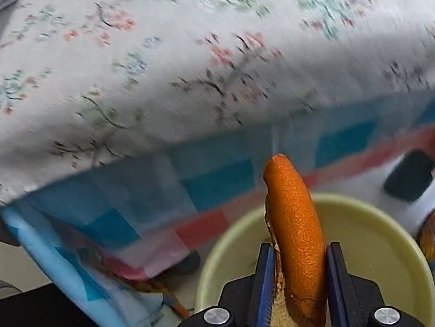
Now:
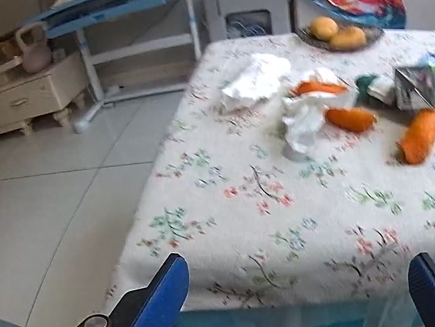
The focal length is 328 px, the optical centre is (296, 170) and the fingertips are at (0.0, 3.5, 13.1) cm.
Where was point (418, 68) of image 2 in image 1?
out of view
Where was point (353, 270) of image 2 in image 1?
[210, 88]
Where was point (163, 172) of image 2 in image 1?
[7, 40]
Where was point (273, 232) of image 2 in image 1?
[110, 61]
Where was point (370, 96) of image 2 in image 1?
out of view
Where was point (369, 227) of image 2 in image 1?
[226, 33]
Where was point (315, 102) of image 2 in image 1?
out of view
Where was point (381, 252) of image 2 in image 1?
[244, 61]
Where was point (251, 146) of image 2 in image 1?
out of view
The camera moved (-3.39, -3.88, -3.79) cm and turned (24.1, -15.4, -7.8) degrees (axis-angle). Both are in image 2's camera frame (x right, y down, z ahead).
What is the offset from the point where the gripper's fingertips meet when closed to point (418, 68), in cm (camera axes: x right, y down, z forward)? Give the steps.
Match in image 1: out of view, so can't triangulate
Estimated depth: about 28.4 cm
Right of the camera: about 11.6 cm
Down from the camera: about -9.6 cm
From the fingertips = (right, down, depth) - fingertips = (11.6, -9.6, 28.4) - (0.0, 3.5, 13.1) = (11.6, -13.1, 15.3) cm
Between the fingers? no
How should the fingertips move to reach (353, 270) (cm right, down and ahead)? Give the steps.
Match in image 1: (210, 88)
Lens distortion: too large to triangulate
Estimated depth: about 20.1 cm
Right of the camera: about 3.7 cm
Down from the camera: about 6.4 cm
From the fingertips = (right, down, depth) - fingertips = (3.7, 6.4, 20.1) - (0.0, 3.5, 13.1) = (3.7, 2.9, 7.0) cm
Between the fingers? no
